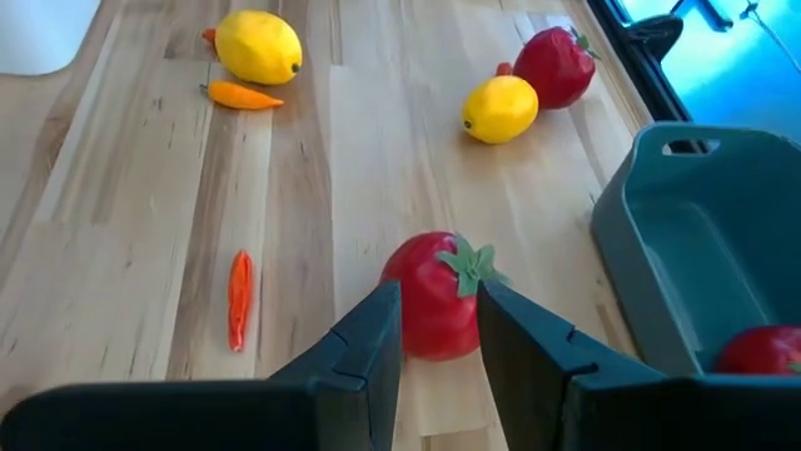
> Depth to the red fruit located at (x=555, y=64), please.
327 mm, roughly.
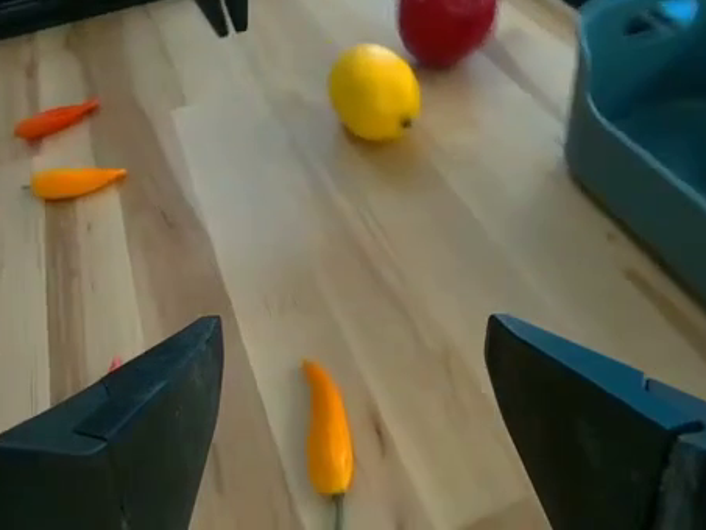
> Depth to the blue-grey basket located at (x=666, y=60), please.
279 mm, roughly.
